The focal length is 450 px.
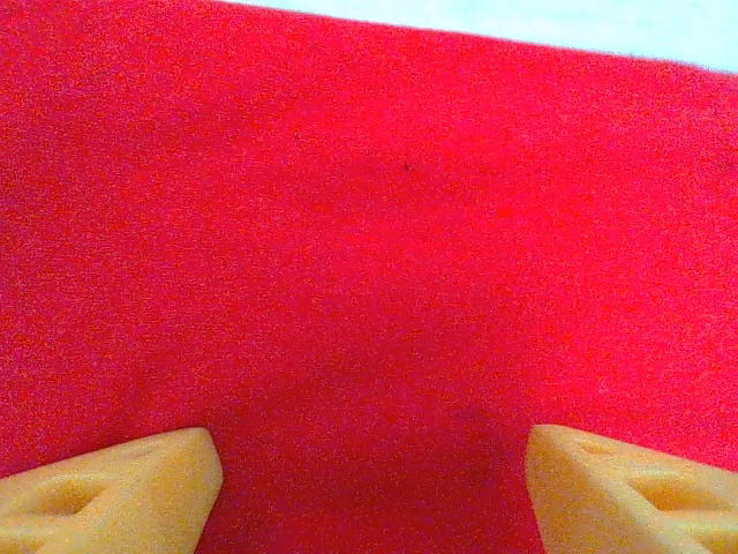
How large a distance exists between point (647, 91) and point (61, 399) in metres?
0.151

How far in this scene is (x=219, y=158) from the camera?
9.2 centimetres

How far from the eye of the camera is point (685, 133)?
0.117 m

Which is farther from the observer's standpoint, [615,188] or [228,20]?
[615,188]

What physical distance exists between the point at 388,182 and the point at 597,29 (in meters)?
0.069

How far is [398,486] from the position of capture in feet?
0.329

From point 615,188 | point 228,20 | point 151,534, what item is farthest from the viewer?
point 615,188

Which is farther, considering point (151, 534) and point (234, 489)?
point (234, 489)

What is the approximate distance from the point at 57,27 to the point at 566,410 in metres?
0.136

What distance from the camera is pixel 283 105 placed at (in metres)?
0.095

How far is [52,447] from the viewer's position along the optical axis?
8.5 cm

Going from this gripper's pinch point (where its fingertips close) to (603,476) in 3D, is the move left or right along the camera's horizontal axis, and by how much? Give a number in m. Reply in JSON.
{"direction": "right", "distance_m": 0.036}

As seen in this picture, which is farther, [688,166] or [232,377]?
[688,166]

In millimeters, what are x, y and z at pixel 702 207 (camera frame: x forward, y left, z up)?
(118, -90, 19)

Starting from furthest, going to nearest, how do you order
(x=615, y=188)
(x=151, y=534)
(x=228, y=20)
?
(x=615, y=188) → (x=228, y=20) → (x=151, y=534)

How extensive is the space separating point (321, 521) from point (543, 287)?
0.239 feet

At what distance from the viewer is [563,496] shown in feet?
0.257

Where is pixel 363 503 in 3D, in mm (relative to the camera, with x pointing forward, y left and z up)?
(99, 0, -49)

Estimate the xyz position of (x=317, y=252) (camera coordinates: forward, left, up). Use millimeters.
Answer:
(96, 9, 6)

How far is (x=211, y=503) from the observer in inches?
3.64

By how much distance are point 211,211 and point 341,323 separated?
0.035 meters

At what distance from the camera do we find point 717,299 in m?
0.119

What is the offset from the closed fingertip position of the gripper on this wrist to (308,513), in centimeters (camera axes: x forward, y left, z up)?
(0.3, 1.2, -1.5)

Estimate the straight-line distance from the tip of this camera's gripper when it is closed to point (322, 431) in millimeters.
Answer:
10

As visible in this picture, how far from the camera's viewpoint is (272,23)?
0.308ft

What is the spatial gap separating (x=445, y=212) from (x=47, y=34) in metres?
0.086

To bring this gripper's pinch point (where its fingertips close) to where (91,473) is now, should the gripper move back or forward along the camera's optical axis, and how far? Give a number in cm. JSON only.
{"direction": "back", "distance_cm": 2.2}
